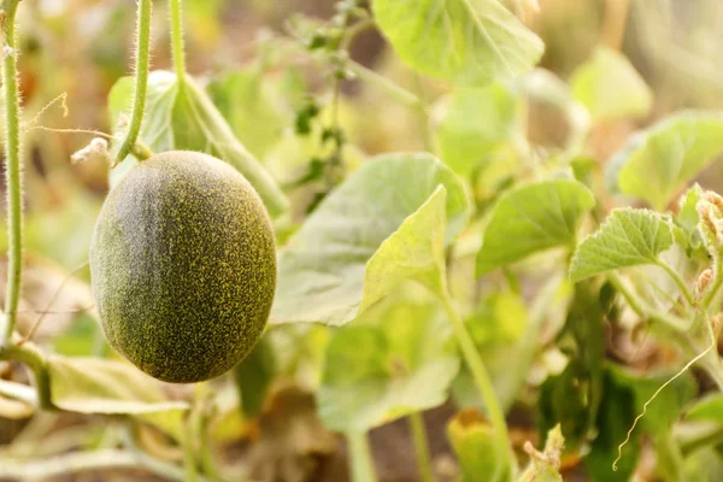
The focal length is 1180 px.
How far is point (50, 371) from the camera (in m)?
0.699
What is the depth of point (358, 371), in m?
0.849
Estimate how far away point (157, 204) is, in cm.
56.9
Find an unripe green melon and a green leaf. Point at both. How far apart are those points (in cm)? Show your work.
Unripe green melon: pixel (182, 268), depth: about 56.5 cm
Green leaf: pixel (363, 231), depth: about 72.1 cm
Difference in the image plane: about 8.9 cm
Depth difference = 72.1 - 56.5 = 15.6 cm
Straight-line distance = sqrt(difference in the image plane^2 + depth difference^2) = sqrt(8.9^2 + 15.6^2) = 18.0 cm
